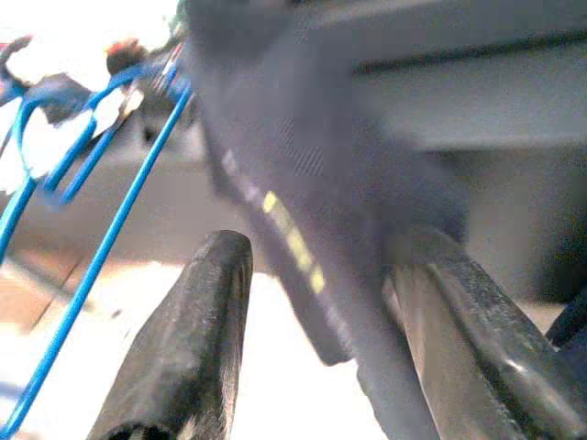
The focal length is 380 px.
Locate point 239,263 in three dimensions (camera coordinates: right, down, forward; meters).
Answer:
(-0.012, 0.009, 0.080)

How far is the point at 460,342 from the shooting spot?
0.206 ft

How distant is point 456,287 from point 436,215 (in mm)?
41

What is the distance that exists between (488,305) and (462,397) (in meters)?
0.016

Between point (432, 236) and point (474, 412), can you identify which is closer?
point (474, 412)

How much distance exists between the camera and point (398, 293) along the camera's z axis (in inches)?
3.62

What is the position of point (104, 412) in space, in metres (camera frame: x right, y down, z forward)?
(-0.029, 0.029, 0.056)

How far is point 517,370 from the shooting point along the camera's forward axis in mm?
54

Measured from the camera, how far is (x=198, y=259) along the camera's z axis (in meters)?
0.075

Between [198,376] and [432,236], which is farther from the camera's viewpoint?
[432,236]

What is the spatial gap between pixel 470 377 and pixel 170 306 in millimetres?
51

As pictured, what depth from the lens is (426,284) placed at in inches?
2.93

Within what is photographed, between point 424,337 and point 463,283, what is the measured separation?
16mm

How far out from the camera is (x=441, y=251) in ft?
0.256

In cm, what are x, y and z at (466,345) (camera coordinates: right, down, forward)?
(2.8, 2.0, 6.1)

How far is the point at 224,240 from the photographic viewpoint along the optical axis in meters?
0.085

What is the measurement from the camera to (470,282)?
68mm

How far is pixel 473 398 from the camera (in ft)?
0.198

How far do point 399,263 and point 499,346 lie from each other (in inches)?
1.35

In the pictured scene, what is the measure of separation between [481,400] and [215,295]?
4.7 centimetres
